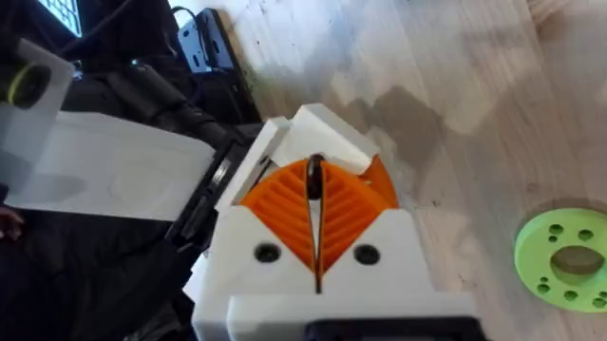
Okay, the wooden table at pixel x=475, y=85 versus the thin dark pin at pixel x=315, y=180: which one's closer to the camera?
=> thin dark pin
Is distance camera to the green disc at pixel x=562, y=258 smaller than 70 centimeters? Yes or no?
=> Yes.
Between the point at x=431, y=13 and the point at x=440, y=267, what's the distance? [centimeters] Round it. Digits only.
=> 25
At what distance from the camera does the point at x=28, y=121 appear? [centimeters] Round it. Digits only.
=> 15
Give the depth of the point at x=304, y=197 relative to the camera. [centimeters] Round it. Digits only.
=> 17
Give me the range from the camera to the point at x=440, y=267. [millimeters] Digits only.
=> 366
